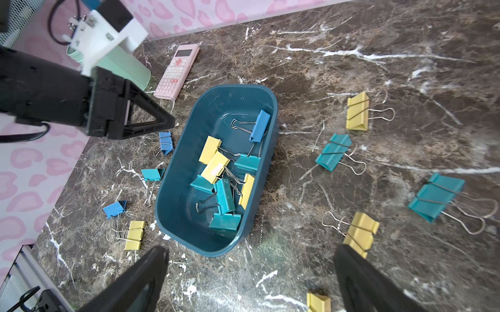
<question>You're trying to reach the teal binder clip @ column 200, row 183. Move left or right? Return JSON.</question>
<answer>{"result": "left"}</answer>
<question>From the tips of the fingers, how far is it to the yellow clip @ column 212, row 143 in millimeters? Roughly is fine. Return JSON.</question>
<answer>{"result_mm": 265}</answer>
<question>Estimate how far from the lens the teal binder clip @ column 200, row 183 is. [millimeters] Roughly is fine. Return JSON.</question>
<answer>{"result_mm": 323}</answer>
